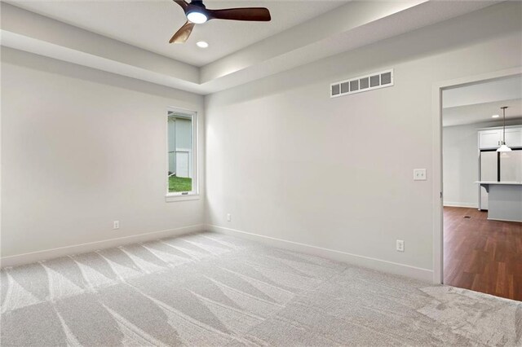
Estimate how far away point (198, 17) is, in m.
2.417
